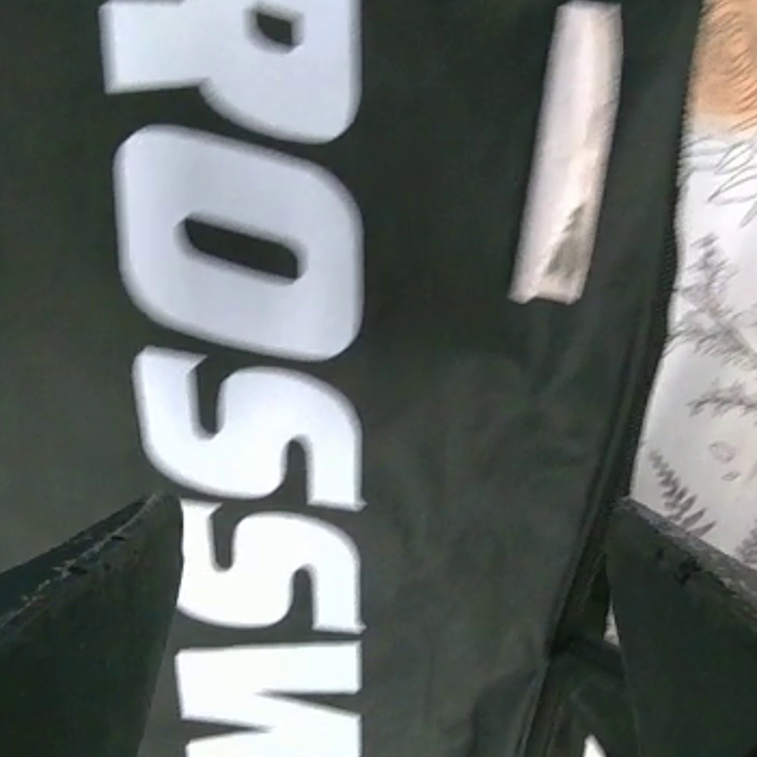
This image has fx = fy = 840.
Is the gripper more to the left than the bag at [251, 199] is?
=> no
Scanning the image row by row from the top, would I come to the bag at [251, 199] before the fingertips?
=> yes
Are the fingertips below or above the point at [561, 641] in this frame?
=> above
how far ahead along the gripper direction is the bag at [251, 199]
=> 3.0 inches
